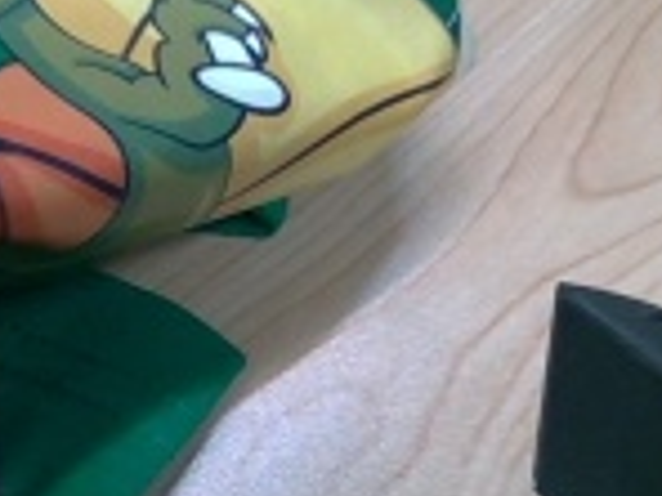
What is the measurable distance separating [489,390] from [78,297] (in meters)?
0.059

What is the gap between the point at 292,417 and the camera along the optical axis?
131 millimetres

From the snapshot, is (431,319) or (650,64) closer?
(431,319)

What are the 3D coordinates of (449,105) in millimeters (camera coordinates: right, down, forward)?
(19, -24, 172)

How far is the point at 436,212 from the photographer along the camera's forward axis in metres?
0.158

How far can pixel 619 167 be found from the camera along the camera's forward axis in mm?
173

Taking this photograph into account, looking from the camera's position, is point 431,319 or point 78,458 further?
point 431,319

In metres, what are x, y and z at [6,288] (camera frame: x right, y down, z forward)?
(-0.042, 0.005, 0.122)

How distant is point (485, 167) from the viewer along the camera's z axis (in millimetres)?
166

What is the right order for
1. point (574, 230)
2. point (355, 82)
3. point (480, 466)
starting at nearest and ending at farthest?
point (355, 82), point (480, 466), point (574, 230)

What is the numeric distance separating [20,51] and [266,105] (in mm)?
29

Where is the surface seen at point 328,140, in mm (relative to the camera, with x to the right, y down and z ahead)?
(-1, -11, 105)

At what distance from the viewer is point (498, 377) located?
143 mm

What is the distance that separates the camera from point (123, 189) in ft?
0.336

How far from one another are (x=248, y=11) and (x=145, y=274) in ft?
0.137

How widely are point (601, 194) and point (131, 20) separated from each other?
0.090 m

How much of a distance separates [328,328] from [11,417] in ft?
0.155

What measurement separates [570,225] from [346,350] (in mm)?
46

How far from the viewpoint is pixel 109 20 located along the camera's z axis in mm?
108

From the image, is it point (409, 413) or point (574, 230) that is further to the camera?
point (574, 230)

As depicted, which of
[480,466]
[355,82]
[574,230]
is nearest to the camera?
[355,82]

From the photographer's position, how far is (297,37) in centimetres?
11.6

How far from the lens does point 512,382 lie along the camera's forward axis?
0.143 m
